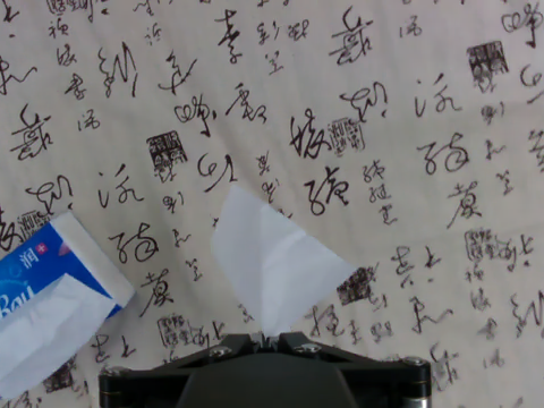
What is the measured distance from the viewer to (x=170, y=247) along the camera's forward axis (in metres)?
0.458

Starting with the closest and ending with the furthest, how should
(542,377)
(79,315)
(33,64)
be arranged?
(79,315) < (33,64) < (542,377)

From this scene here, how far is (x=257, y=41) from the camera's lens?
0.444 metres

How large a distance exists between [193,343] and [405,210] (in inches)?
8.92

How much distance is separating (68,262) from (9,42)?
19.6 cm

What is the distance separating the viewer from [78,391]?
46.7 cm

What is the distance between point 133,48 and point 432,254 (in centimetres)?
31.9

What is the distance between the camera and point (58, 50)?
44.1 cm

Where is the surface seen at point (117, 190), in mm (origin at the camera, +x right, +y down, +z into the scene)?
(-137, -11, 453)

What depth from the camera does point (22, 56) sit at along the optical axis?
442 millimetres

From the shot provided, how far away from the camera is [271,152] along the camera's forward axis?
0.452m

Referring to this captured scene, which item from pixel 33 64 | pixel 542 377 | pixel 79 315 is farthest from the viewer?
pixel 542 377

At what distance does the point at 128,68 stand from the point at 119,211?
0.124 meters

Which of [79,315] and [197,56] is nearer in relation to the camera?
[79,315]

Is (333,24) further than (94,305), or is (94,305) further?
(333,24)

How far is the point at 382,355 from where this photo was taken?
468 millimetres

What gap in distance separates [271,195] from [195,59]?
13.4 centimetres

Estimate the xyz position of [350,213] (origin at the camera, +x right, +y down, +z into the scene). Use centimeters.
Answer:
(7.0, 0.9, 45.7)

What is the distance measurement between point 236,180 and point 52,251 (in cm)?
16.1

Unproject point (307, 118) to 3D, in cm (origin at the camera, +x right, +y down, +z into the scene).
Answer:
(3.1, -7.5, 45.0)

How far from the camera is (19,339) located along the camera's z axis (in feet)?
1.327

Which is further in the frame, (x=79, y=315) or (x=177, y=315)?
(x=177, y=315)

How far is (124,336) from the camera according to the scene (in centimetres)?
46.3
